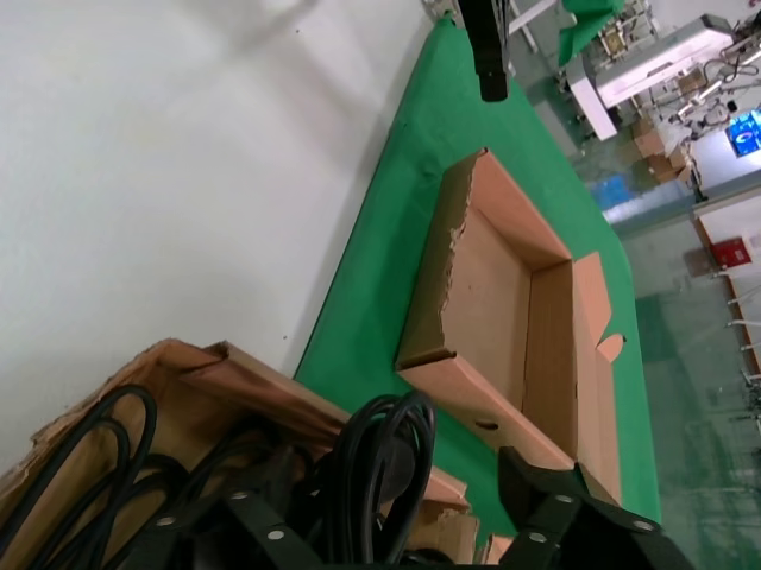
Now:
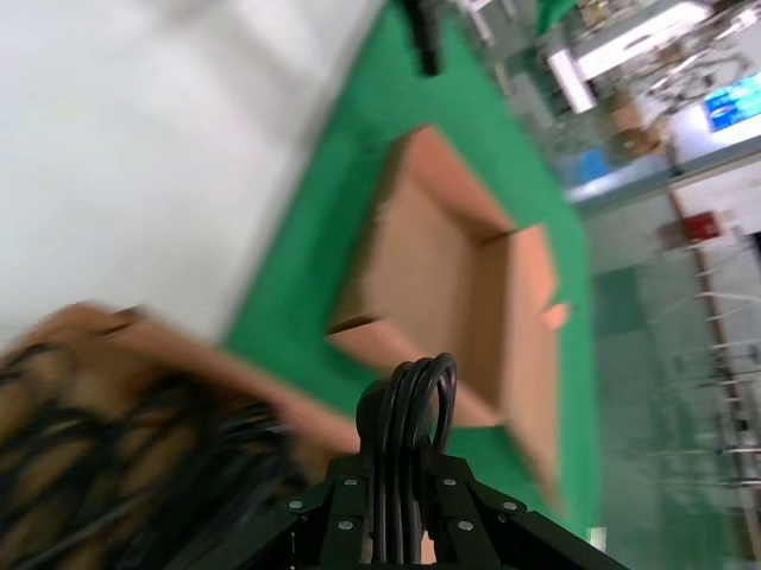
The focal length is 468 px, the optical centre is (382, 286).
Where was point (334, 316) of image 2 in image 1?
[403, 350]
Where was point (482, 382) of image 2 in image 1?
[548, 421]
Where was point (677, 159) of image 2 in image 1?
[701, 185]
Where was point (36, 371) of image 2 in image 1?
[118, 414]
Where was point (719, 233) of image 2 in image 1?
[749, 259]
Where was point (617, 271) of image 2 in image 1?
[645, 298]
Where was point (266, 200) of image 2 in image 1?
[332, 228]
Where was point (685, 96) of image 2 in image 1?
[708, 122]
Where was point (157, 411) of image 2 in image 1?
[237, 458]
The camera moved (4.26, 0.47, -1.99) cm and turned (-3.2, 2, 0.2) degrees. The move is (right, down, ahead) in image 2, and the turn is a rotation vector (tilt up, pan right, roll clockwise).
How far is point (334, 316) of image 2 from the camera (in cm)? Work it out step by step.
In image 1: (403, 350)
Lens distortion: small
With the camera's turn undone = (403, 350) rotated by (3.2, -2, -0.2) degrees = (387, 323)
Disparity in x = 387 - 334 = 53 px
Pixels from centre = 387 - 382 = 5 px
Depth = (focal length · move right - pixels from centre · move ahead) / disparity = (468 · 4.26 - 5 · (-1.99)) / 53 = (1993.68 - (-9.95)) / 53 = 2003.63 / 53 = 37.8 cm
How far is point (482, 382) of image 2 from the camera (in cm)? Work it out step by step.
In image 1: (548, 421)
Lens distortion: small
With the camera's turn undone = (548, 421) rotated by (3.2, -2, -0.2) degrees = (528, 391)
Disparity in x = 528 - 482 = 46 px
Pixels from centre = 528 - 382 = 146 px
Depth = (focal length · move right - pixels from centre · move ahead) / disparity = (468 · 4.26 - 146 · (-1.99)) / 46 = (1993.68 - (-290.54)) / 46 = 2284.22 / 46 = 49.7 cm
